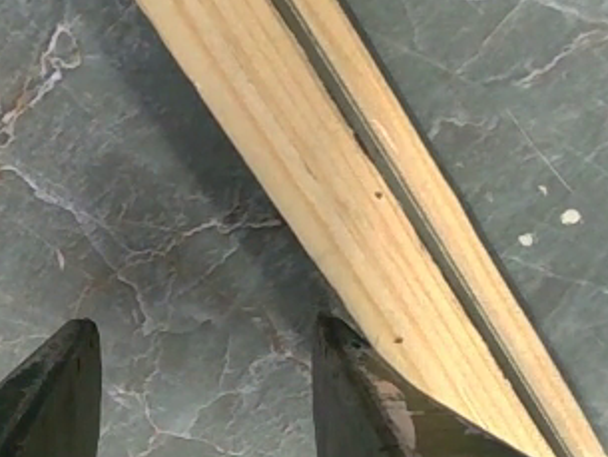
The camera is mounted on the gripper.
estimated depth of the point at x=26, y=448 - 8.8 cm
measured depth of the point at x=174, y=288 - 15.0 cm
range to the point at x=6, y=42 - 13.3 cm
